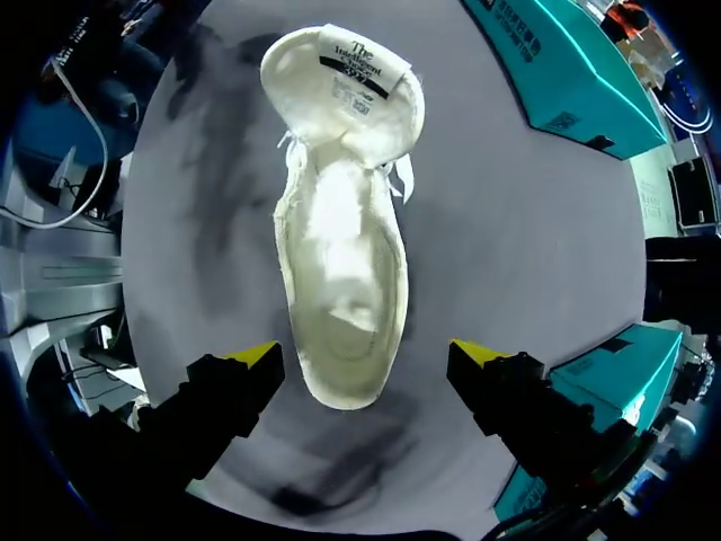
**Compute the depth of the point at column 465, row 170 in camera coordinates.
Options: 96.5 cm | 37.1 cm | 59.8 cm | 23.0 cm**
23.0 cm

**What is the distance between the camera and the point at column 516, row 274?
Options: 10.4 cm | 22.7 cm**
22.7 cm

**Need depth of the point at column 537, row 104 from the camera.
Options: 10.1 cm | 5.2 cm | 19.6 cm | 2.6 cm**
19.6 cm

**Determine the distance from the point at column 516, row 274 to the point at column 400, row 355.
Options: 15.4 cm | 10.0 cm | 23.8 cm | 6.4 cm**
15.4 cm

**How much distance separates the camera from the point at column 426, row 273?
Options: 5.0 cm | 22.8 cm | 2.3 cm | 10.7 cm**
22.8 cm

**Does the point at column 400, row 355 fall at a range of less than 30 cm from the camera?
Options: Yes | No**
Yes

